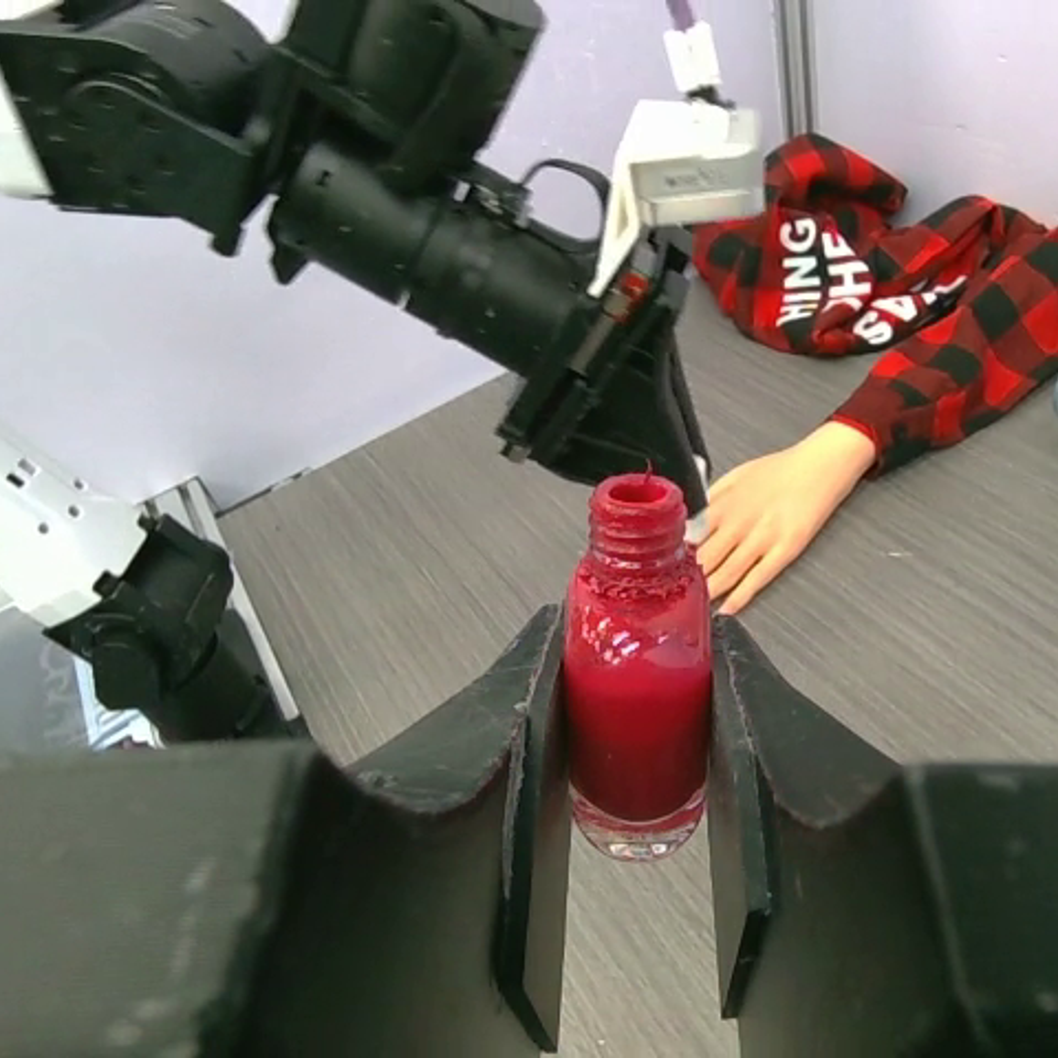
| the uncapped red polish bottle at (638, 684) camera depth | 10.8 cm |
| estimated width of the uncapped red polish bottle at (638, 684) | 1.9 cm |
